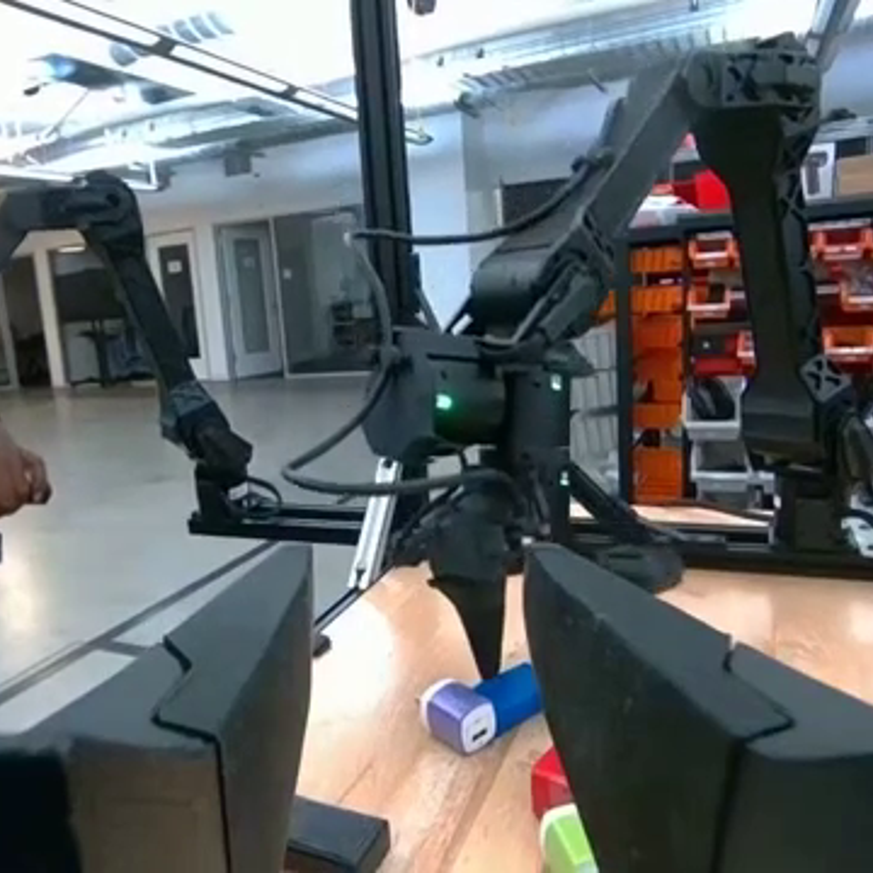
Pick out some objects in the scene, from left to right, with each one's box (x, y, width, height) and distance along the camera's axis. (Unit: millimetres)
- orange storage bin: [633, 315, 51, 37]; 2603 mm
- orange storage bin: [633, 446, 51, 56]; 2647 mm
- orange storage bin: [633, 284, 51, 31]; 2571 mm
- orange storage bin: [633, 403, 48, 26]; 2664 mm

